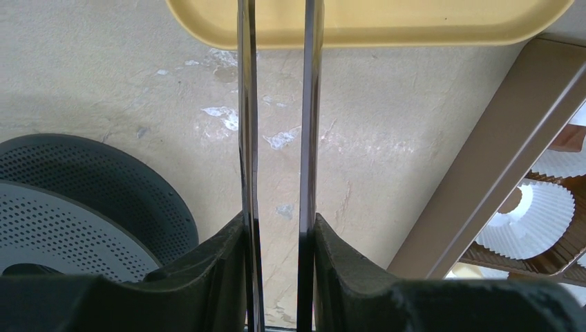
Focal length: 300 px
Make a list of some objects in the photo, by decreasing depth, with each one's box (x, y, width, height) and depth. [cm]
dark gray perforated basket: [0, 134, 198, 131]; 24.6 cm
white paper baking cup: [475, 179, 100, 80]; 24.6 cm
white paper baking cup: [531, 137, 55, 41]; 21.4 cm
gray perforated lid: [0, 181, 160, 101]; 19.0 cm
yellow tray: [167, 0, 406, 50]; 17.6 cm

